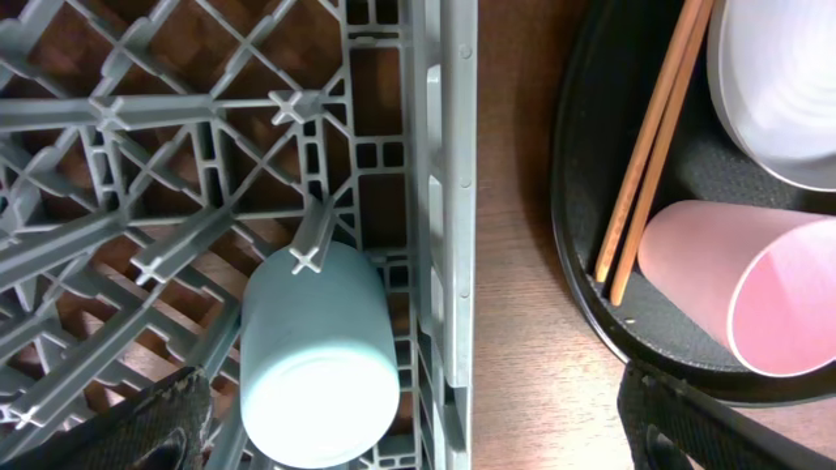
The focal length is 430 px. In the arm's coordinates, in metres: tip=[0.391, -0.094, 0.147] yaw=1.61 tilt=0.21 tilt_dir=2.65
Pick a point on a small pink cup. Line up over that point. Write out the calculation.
Small pink cup: pixel (738, 260)
Spot straight below the gripper: (388, 225)
Offset right in the image ≈ 0.146 m
Offset up in the image ≈ 0.000 m
Image right, in the arm's axes = (cos(yaw), sin(yaw)) = (cos(1.61), sin(1.61)) = (-0.039, 0.999)
Image up, in the arm's axes = (-sin(yaw), cos(yaw)) = (-0.999, -0.039)
Move = offset right × image right + offset up × image up = 0.146 × (-0.039, 0.999) + 0.000 × (-0.999, -0.039) = (-0.006, 0.146) m
New position = tip + move = (0.391, -0.094) + (-0.006, 0.146) = (0.385, 0.052) m
Length of the move = √((-0.006)² + 0.146²) = 0.146 m
Lined up to begin with (within 0.02 m)? 0.146 ≥ 0.02, so no
